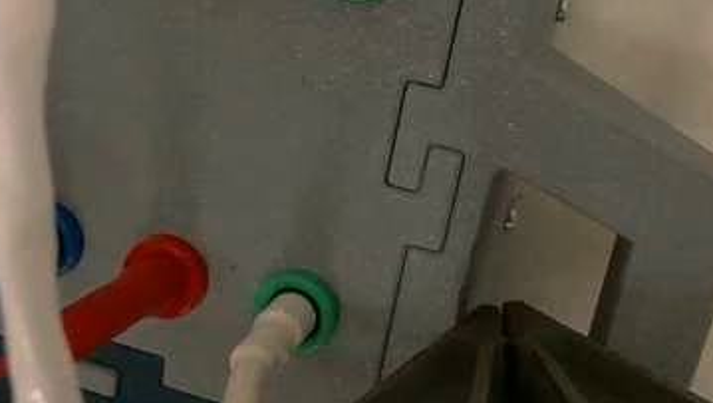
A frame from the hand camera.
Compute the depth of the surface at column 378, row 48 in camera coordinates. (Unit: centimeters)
around 12.4 centimeters
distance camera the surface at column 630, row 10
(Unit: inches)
around 7.4 inches
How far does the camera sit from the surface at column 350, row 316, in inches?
around 5.4 inches
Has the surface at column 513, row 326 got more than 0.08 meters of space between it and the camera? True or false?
true
